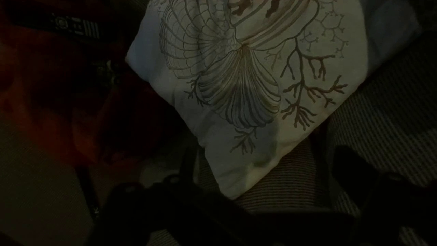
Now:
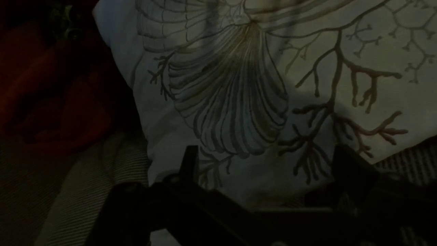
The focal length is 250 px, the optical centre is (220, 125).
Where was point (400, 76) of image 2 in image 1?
[334, 56]
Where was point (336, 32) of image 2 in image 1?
[294, 39]
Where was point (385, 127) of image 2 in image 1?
[336, 85]
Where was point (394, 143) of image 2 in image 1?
[343, 92]
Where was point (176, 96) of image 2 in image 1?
[209, 102]
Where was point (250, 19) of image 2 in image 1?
[241, 44]
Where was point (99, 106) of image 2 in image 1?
[149, 124]
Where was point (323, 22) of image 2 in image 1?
[284, 36]
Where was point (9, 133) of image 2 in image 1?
[99, 161]
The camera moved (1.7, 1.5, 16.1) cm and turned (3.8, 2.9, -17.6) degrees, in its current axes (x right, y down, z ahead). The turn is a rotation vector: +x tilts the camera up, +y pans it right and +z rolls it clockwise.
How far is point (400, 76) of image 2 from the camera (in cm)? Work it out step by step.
Match in image 1: (334, 56)
Lens distortion: small
Without the rotation = (334, 56) rotated by (-3.8, -2.9, 17.6) degrees = (330, 109)
Disparity in x = 330 − 400 = -70 px
Pixels from centre = 330 − 220 = 110 px
Depth = (focal length × move right − pixels from centre × move ahead) / disparity = (250 × 1.7 − 110 × 16.1) / (-70) = (425 − 1771) / (-70) = -1346 / (-70) = 19.2 cm
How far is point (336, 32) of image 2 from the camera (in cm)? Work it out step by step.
Match in image 1: (294, 39)
Lens distortion: small
Without the rotation = (294, 39) rotated by (-3.8, -2.9, 17.6) degrees = (299, 82)
Disparity in y = 82 − 32 = 50 px
Pixels from centre = 82 − 125 = -43 px
Depth = (focal length × move down − pixels from centre × move ahead) / disparity = (250 × 1.5 − (-43) × 16.1) / 50 = (375 − (-692.3)) / 50 = 1067.3 / 50 = 21.3 cm
